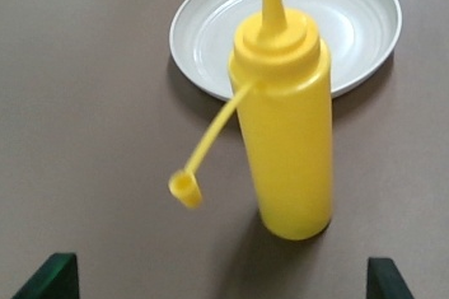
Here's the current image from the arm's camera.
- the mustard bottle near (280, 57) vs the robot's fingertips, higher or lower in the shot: higher
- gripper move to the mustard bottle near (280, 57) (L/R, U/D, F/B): right by 2 centimeters, up by 7 centimeters, forward by 5 centimeters
